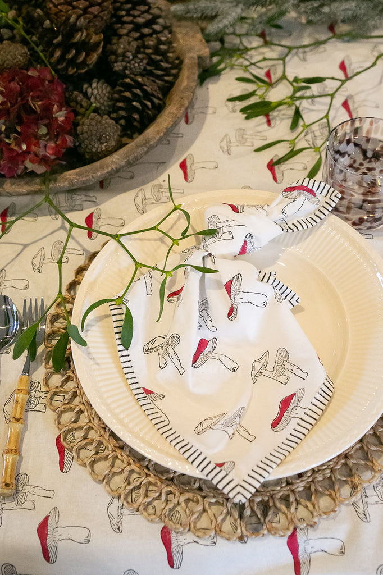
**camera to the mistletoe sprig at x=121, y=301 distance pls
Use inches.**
21.1 in from the camera.

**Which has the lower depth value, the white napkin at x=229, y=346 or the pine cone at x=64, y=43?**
The white napkin is closest.

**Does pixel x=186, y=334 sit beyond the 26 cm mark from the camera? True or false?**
true

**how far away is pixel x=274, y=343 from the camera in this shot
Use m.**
That's 0.529 m.

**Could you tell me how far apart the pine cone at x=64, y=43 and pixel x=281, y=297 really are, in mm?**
Around 358 mm.

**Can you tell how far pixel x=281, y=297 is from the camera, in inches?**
Its depth is about 21.2 in.

